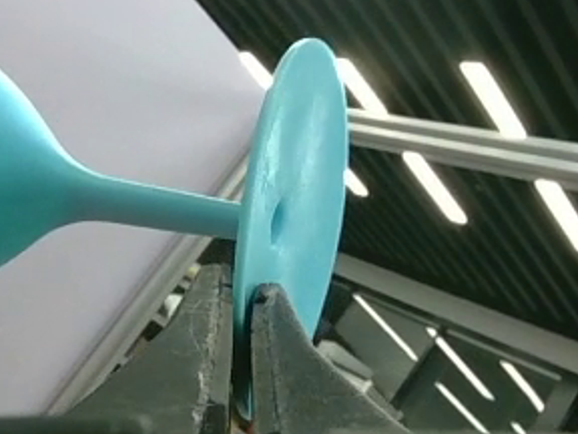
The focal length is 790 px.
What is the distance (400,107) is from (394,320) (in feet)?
6.324

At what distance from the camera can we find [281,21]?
3485mm

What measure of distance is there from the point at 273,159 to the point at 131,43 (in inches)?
30.87

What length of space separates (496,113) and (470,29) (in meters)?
0.409

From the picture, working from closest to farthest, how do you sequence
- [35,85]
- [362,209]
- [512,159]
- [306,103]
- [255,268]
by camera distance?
[255,268], [306,103], [512,159], [35,85], [362,209]

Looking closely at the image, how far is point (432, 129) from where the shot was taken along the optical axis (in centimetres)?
82.7

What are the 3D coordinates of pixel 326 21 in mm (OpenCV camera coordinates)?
(152, -813, 3249)

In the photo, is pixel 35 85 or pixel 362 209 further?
pixel 362 209

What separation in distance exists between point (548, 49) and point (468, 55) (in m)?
0.370

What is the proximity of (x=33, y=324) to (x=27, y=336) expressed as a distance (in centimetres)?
1.5

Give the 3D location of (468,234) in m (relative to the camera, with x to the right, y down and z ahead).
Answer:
(0.953, 0.088, 4.244)

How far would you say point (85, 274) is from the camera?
90.6 cm

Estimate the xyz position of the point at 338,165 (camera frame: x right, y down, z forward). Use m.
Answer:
(0.011, -0.012, 0.182)

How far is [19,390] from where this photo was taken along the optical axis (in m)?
0.886

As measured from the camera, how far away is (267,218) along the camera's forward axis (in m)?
0.143

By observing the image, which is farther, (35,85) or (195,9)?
(195,9)

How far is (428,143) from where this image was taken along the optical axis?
0.816m

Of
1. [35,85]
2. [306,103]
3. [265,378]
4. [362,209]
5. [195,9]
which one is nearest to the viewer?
[265,378]

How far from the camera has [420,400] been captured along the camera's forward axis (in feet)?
15.685

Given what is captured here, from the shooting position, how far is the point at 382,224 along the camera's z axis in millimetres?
4829

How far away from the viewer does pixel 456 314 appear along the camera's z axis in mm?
4867

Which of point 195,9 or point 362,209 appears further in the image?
point 362,209

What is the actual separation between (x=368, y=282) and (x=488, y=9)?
2.854 meters
